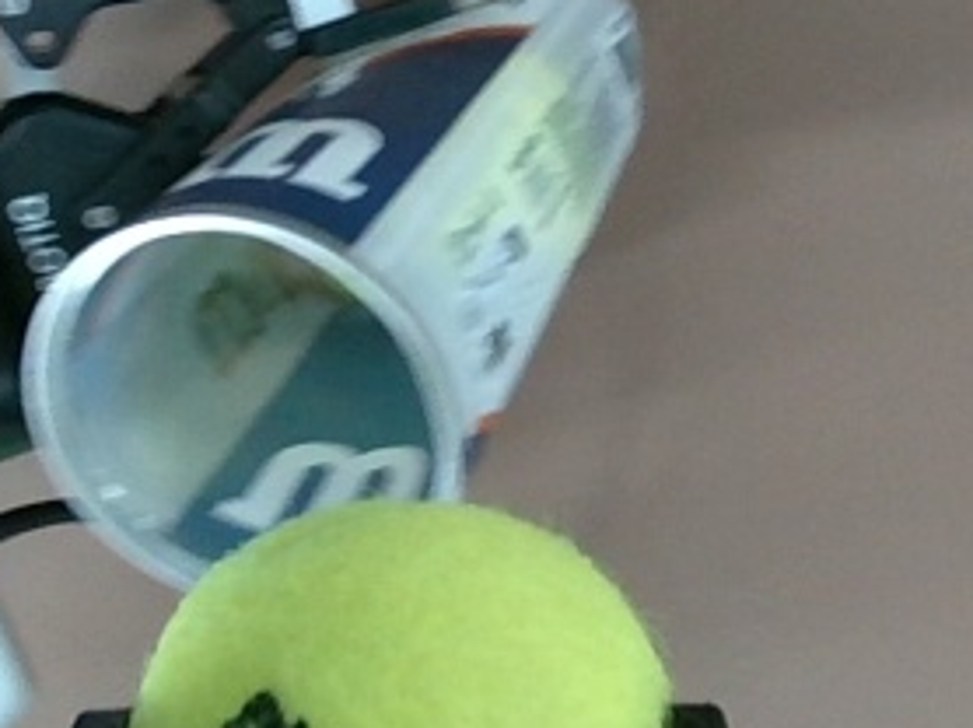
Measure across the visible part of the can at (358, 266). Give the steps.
Physical size ≈ 6.6 cm
Endpoints: (251, 129), (488, 432)
Size in pixels = √((488 - 251)² + (432 - 129)²) = 385 px
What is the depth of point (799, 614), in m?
0.466
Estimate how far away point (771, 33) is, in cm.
37.8
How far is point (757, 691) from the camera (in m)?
0.486
